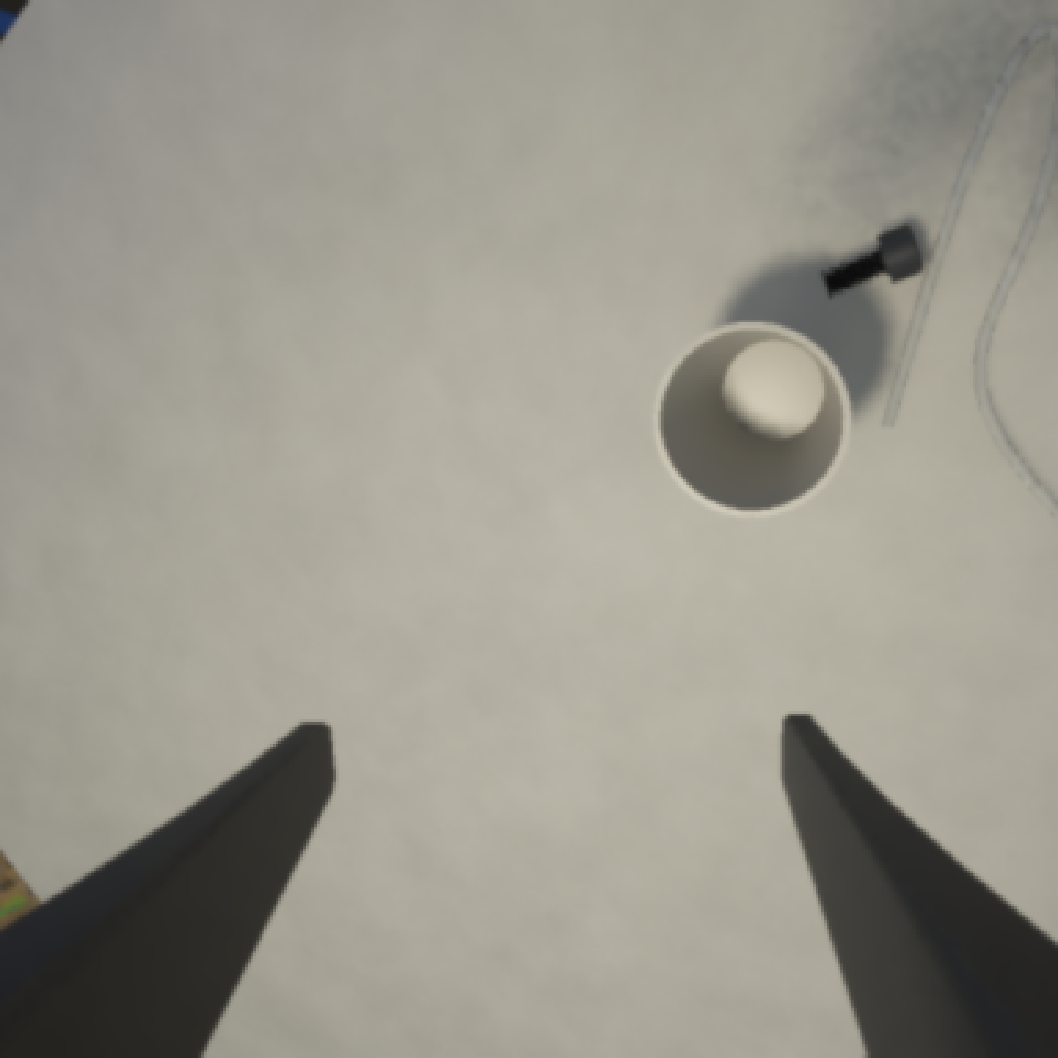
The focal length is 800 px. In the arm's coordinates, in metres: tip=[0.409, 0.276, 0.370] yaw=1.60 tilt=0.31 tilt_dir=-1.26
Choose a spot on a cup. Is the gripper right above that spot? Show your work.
Cup: pixel (753, 420)
Spot straight below the gripper: (775, 407)
Offset right in the picture: about -0.012 m
Offset up in the picture: about -0.008 m
Picture right, in the arm's axes = (cos(yaw), sin(yaw)) = (cos(1.60), sin(1.60)) = (-0.029, 1.000)
Picture up, in the arm's axes = (-sin(yaw), cos(yaw)) = (-1.000, -0.029)
Move = offset right * picture right + offset up * picture up = -0.012 * (-0.029, 1.000) + (-0.008) * (-1.000, -0.029) = (0.008, -0.012) m
New position = tip + move = (0.409, 0.276) + (0.008, -0.012) = (0.417, 0.264) m
Length of the move = sqrt(0.008^2 + (-0.012)^2) = 0.014 m
Lined up (within 0.02 m)? 0.014 < 0.02, so yes
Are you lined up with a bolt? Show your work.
Bolt: pixel (874, 265)
Spot straight below the gripper: (775, 407)
Offset right in the picture: about 0.046 m
Offset up in the picture: about 0.074 m
Picture right, in the arm's axes = (cos(yaw), sin(yaw)) = (cos(1.60), sin(1.60)) = (-0.029, 1.000)
Picture up, in the arm's axes = (-sin(yaw), cos(yaw)) = (-1.000, -0.029)
Move = offset right * picture right + offset up * picture up = 0.046 * (-0.029, 1.000) + 0.074 * (-1.000, -0.029) = (-0.075, 0.044) m
New position = tip + move = (0.409, 0.276) + (-0.075, 0.044) = (0.334, 0.320) m
Length of the move = sqrt((-0.075)^2 + 0.044^2) = 0.087 m
Lined up (within 0.02 m)? 0.087 >= 0.02, so no
